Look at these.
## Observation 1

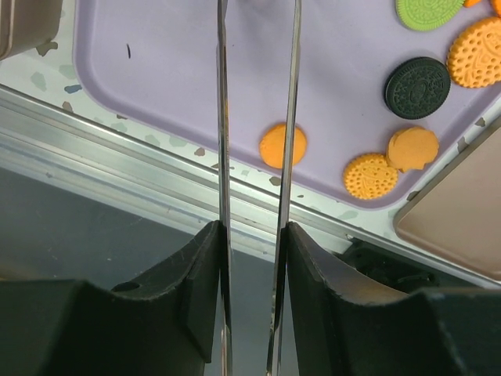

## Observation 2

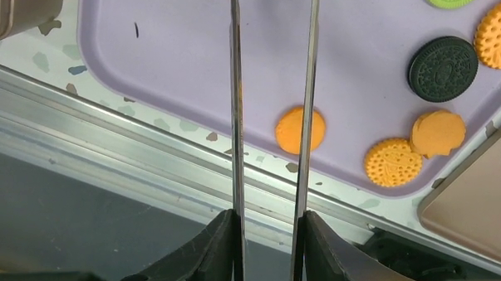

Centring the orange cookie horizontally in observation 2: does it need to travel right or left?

Left.

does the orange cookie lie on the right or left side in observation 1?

Right.

